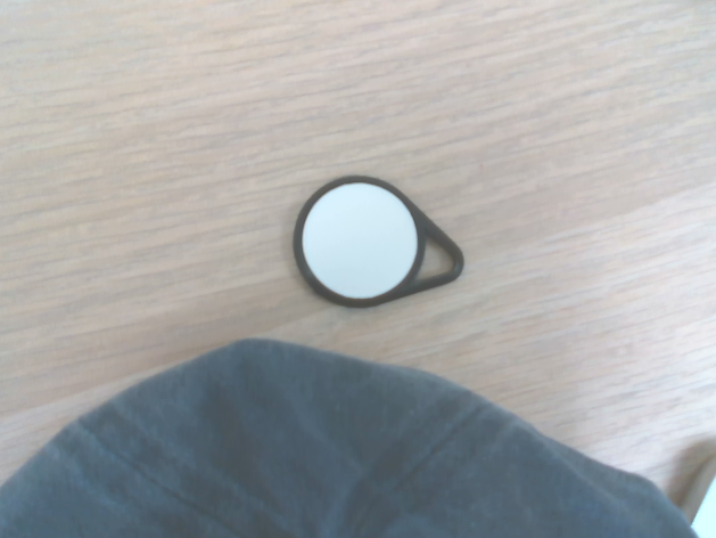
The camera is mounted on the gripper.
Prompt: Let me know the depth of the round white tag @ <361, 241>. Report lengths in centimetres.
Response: ~18 cm

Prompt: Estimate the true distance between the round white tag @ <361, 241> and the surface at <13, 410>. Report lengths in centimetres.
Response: ~10 cm

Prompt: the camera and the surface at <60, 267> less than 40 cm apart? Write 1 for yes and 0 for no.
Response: 1

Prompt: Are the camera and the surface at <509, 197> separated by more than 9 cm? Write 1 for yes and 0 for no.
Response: 1

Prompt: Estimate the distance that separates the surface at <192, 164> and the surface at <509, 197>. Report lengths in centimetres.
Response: ~8 cm

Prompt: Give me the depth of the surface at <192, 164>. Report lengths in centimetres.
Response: ~18 cm

